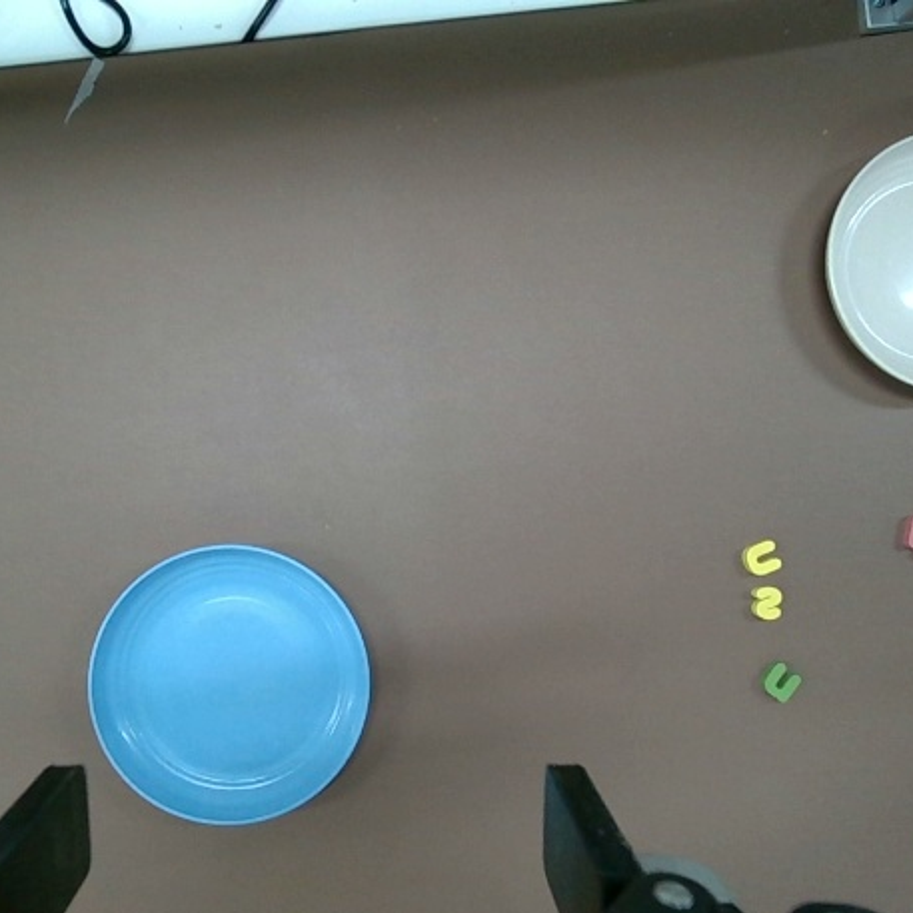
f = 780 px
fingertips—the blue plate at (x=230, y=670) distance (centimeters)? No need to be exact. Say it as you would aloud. Forty-two centimetres.
